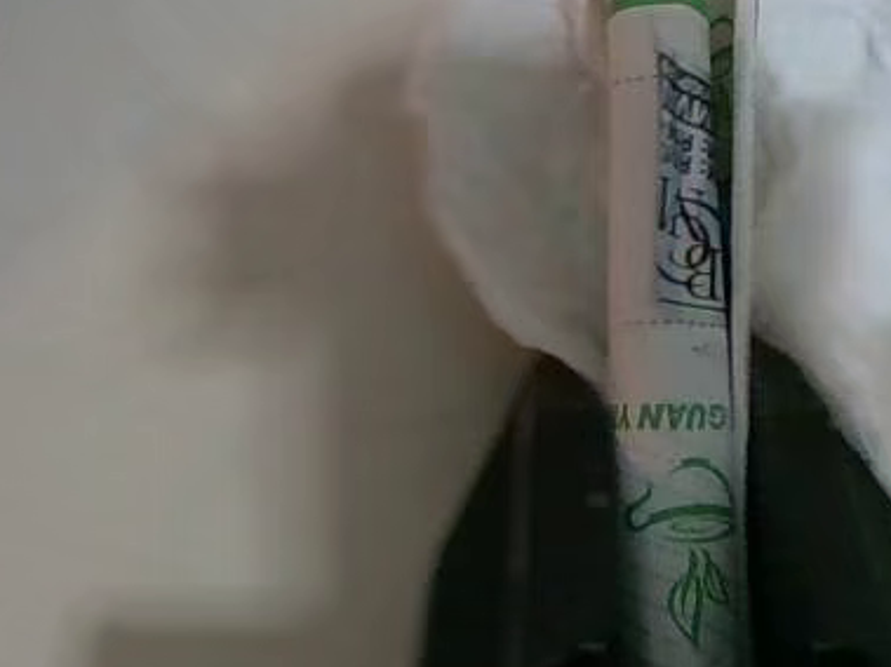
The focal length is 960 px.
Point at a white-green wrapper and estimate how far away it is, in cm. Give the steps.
Location: (668, 226)
Edge pixels: (610, 295), (730, 290)
Span in pixels = sqrt((730 - 610)^2 + (295 - 290)^2) = 120 px
Physical span: about 1.1 cm
Depth = focal length * physical span / span in pixels = 960 * 1.1 / 120 = 8.8 cm
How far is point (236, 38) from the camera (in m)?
0.113
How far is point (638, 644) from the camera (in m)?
0.072
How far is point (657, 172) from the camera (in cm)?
9.4
